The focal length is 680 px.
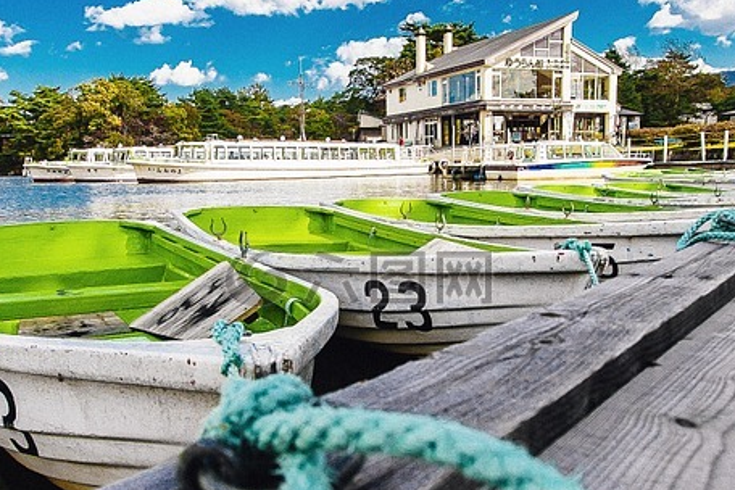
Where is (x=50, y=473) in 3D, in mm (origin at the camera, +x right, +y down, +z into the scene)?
(-1513, 1091, 3186)

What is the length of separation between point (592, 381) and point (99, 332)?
321cm

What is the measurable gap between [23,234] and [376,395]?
6430 millimetres

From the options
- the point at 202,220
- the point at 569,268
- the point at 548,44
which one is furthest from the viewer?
the point at 548,44

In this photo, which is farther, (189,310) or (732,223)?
(189,310)

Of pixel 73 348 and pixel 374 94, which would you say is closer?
pixel 73 348

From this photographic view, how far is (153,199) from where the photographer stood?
2623 centimetres

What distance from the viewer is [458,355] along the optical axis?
1.25 metres

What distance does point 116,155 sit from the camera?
41.8 meters

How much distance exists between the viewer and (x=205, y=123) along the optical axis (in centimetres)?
6362

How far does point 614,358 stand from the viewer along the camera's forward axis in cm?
121

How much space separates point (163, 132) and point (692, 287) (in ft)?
202

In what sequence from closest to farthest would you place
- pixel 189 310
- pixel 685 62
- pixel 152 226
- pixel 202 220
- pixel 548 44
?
pixel 189 310 → pixel 152 226 → pixel 202 220 → pixel 548 44 → pixel 685 62

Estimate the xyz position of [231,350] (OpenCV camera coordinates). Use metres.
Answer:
(-0.49, 0.38, 2.44)

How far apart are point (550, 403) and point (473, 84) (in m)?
35.8

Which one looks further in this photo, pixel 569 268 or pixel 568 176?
pixel 568 176

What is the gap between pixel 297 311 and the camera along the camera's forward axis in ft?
11.3

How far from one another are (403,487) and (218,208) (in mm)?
7420

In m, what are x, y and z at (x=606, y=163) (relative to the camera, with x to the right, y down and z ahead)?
(9.07, -3.05, 26.18)

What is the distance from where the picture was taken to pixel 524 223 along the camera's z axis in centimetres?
724

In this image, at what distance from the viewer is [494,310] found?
4928 millimetres

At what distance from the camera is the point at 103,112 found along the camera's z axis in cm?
5469

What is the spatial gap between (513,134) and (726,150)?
13700 mm
